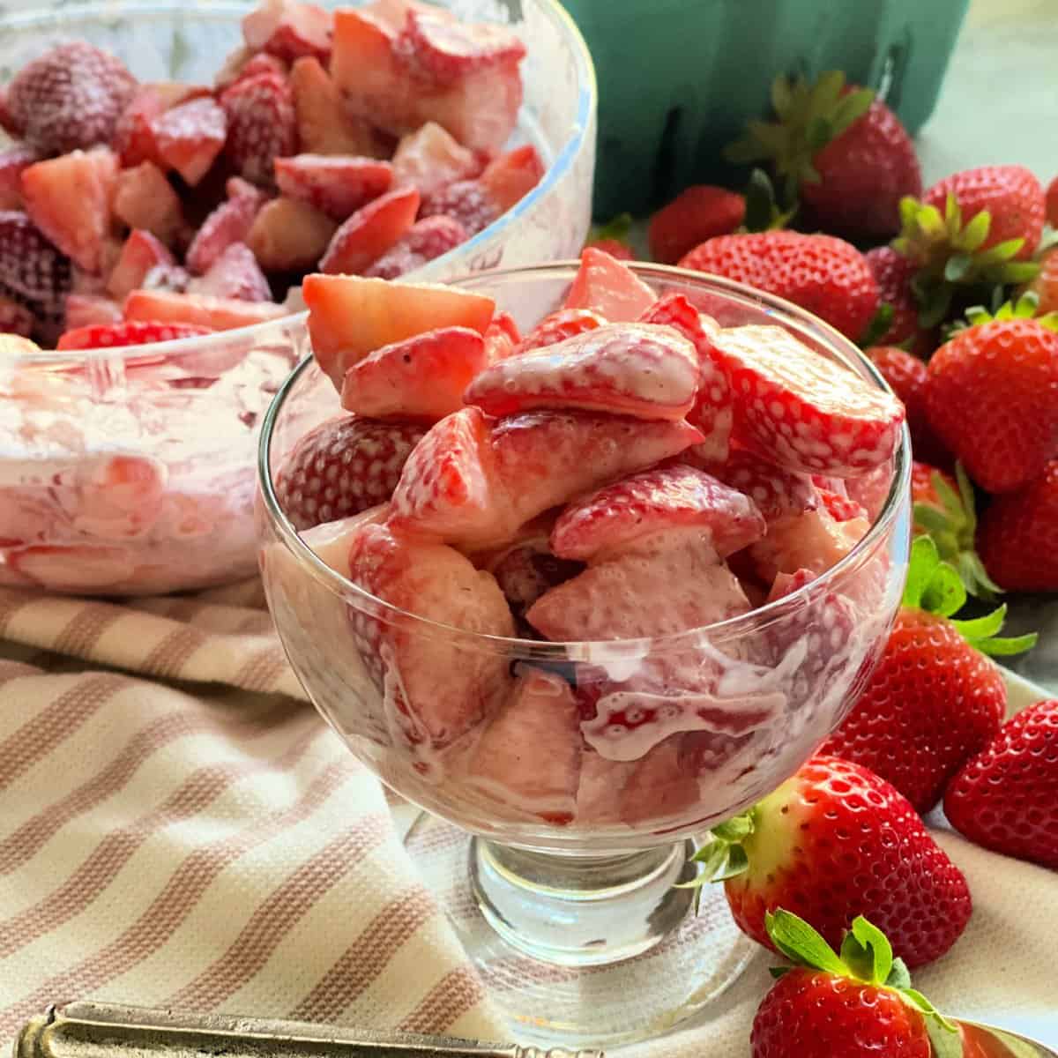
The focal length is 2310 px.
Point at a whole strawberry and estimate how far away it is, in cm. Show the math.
Position in the image: (839, 862)
Edges: (716, 829), (968, 898)
Span in the image = sqrt((968 - 716)**2 + (898 - 829)**2) = 261 px
True span ~ 4.5 cm
Depth = focal length * true span / span in the image = 2310 * 4.5 / 261 = 39.8 cm
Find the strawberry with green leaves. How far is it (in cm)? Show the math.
Position in the image: (930, 687)
Edges: (900, 793), (957, 575)
Span in the image = sqrt((957 - 900)**2 + (793 - 575)**2) = 225 px
True span ~ 4.3 cm
Depth = focal length * true span / span in the image = 2310 * 4.3 / 225 = 44.1 cm
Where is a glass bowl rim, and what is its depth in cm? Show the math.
Position in the image: (596, 646)
Edges: (263, 546), (908, 450)
Span in the image = sqrt((908 - 263)**2 + (546 - 450)**2) = 652 px
True span ~ 10.0 cm
Depth = focal length * true span / span in the image = 2310 * 10.0 / 652 = 35.4 cm
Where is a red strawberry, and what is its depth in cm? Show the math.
Position in the image: (519, 469)
Edges: (392, 501), (691, 427)
Span in the image = sqrt((691 - 392)**2 + (501 - 427)**2) = 308 px
True span ~ 4.6 cm
Depth = focal length * true span / span in the image = 2310 * 4.6 / 308 = 34.5 cm
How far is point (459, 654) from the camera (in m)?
0.339
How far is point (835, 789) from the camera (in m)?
0.403
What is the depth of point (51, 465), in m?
0.468
